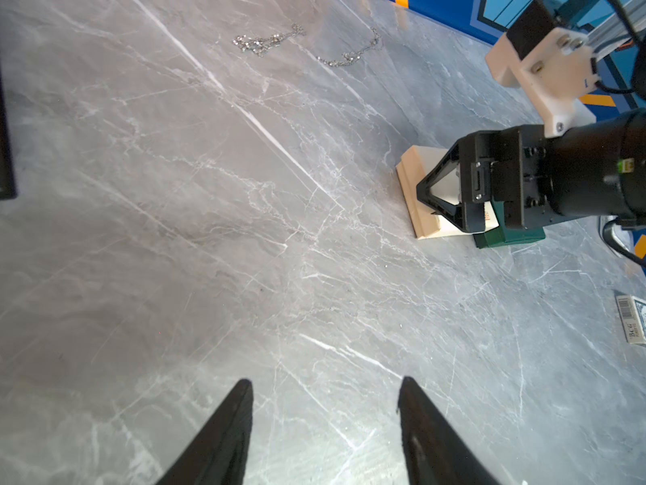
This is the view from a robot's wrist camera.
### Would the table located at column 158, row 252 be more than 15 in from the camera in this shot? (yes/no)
no

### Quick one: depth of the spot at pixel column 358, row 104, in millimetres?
It's 311 mm away.

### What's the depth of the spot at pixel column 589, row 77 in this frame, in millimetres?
Looks like 181 mm.

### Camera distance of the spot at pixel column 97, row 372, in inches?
The depth is 6.2 in.

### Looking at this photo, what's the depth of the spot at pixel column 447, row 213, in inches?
It's 9.0 in away.

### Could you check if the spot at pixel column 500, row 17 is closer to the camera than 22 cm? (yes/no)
no

